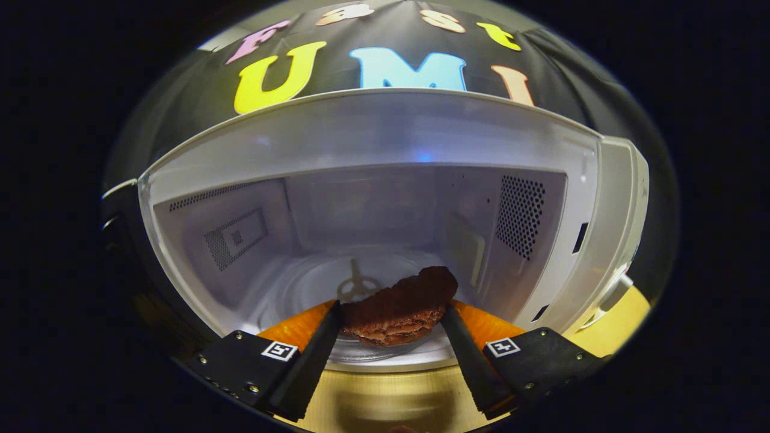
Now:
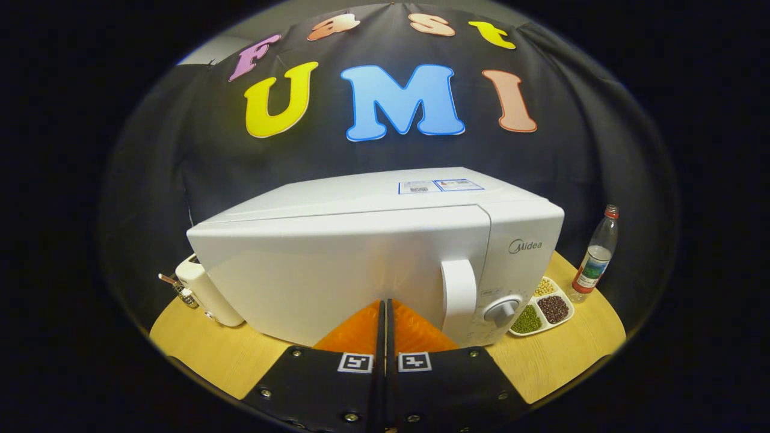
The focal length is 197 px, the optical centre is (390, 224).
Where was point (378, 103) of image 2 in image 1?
[388, 82]
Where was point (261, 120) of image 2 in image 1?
[252, 96]
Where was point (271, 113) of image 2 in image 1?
[264, 89]
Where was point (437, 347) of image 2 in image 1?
on the gripper
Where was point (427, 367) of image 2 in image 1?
on the gripper
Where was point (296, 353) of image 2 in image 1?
on the gripper
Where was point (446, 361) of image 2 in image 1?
on the gripper
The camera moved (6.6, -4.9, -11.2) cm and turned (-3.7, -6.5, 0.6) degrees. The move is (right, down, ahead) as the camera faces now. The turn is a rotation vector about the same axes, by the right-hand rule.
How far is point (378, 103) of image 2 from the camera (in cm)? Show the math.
In image 1: (388, 82)
Lens distortion: too large to triangulate
Estimated depth ~ 47.0 cm
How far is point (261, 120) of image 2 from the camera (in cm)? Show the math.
In image 1: (252, 96)
Lens distortion: too large to triangulate
Estimated depth ~ 48.3 cm
